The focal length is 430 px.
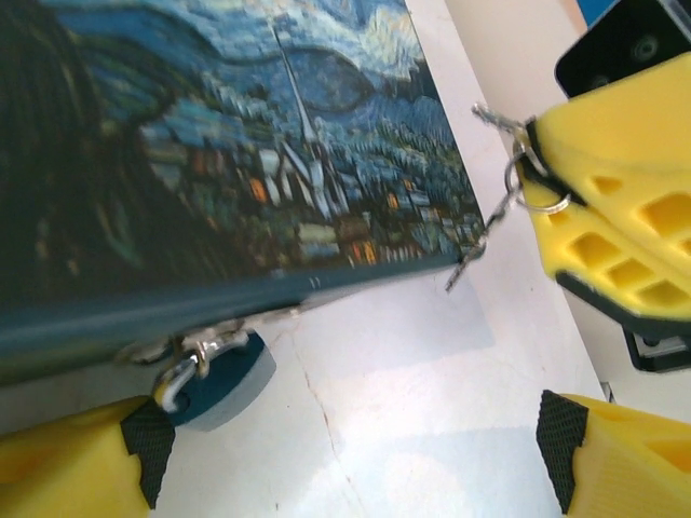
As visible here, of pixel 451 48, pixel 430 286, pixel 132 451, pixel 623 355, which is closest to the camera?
pixel 132 451

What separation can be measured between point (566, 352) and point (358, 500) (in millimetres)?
359

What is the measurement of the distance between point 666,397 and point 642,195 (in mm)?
572

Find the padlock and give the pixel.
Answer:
(221, 380)

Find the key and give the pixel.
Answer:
[466,260]

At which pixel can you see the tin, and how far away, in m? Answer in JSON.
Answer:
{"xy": [217, 141], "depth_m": 0.054}

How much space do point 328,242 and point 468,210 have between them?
6.4 centimetres

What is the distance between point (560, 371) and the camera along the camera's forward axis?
0.399m

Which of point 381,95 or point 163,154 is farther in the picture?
point 381,95

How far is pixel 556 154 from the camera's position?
93 millimetres

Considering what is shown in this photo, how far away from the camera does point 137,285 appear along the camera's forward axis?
4.1 centimetres

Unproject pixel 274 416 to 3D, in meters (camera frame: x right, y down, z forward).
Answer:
(-0.023, 0.051, 0.137)

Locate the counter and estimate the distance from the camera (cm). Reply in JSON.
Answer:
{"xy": [432, 345], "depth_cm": 23.0}

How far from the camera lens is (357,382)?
17.4cm

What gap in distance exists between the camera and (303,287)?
0.059 m

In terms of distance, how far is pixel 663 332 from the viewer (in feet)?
0.377

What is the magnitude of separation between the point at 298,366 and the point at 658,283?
11.1 centimetres

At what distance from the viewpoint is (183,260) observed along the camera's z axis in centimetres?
4.6

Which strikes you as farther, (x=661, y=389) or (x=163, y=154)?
(x=661, y=389)

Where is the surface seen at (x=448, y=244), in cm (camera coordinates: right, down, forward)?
(2.4, -0.3, 10.1)

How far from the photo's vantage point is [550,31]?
51.3 centimetres
